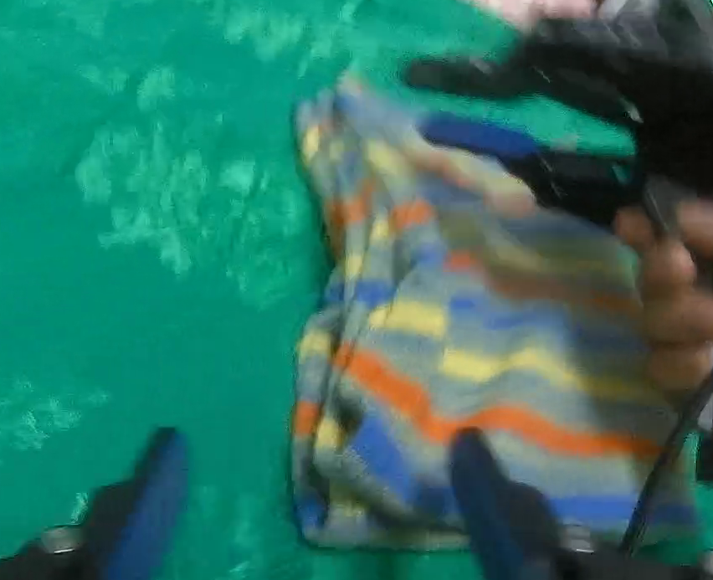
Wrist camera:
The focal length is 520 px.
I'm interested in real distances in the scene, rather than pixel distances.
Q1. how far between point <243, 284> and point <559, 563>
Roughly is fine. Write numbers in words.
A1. fourteen centimetres

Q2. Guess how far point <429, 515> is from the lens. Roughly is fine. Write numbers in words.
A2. fourteen centimetres

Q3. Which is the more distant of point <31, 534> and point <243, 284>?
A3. point <243, 284>

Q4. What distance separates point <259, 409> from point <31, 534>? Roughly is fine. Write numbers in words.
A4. eight centimetres

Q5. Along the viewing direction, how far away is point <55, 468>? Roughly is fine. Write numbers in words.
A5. eleven centimetres

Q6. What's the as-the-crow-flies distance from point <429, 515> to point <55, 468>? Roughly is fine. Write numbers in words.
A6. eleven centimetres

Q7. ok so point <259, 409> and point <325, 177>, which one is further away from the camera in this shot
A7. point <325, 177>

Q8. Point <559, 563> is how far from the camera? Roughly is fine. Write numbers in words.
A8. seven centimetres

